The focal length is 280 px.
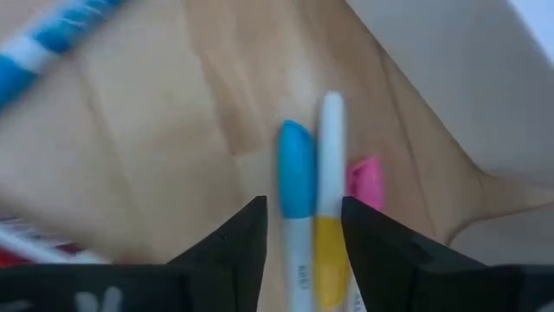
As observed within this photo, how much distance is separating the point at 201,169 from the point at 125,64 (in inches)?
2.04

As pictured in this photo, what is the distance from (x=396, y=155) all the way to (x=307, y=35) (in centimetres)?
6.6

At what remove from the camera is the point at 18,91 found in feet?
0.339

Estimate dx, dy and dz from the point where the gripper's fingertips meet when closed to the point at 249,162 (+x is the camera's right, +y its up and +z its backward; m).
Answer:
(-0.022, 0.016, -0.010)

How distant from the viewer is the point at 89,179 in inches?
4.35

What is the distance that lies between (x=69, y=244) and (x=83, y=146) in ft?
0.128

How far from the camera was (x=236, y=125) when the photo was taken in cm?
11.8

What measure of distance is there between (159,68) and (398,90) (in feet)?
0.341

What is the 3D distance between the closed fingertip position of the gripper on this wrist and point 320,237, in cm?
1.6

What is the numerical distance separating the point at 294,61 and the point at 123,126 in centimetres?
7.6

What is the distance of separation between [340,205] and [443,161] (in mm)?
56

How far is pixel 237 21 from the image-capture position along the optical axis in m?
0.118

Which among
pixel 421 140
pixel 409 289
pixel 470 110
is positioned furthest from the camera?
pixel 421 140

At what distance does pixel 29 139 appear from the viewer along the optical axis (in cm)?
10.8

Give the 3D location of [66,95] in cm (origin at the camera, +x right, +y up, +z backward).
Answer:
(-8.3, 2.4, -10.9)

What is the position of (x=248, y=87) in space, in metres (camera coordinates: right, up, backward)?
(-0.012, 0.030, -0.119)

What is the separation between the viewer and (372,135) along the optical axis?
0.126m

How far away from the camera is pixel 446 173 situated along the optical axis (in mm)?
130

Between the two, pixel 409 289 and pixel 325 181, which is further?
pixel 325 181

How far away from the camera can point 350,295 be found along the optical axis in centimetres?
11.9

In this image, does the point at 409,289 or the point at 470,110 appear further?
the point at 470,110

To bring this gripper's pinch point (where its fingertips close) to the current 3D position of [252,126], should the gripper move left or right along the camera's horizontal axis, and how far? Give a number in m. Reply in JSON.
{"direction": "left", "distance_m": 0.021}

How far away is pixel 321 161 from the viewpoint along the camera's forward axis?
0.115 meters

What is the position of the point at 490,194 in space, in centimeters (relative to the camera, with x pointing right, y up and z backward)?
(10.2, -1.8, -13.3)

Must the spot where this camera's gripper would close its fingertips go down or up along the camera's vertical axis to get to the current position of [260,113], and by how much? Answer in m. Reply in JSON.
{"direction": "up", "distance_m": 0.037}

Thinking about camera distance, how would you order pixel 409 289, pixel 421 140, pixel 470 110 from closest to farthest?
pixel 409 289
pixel 470 110
pixel 421 140
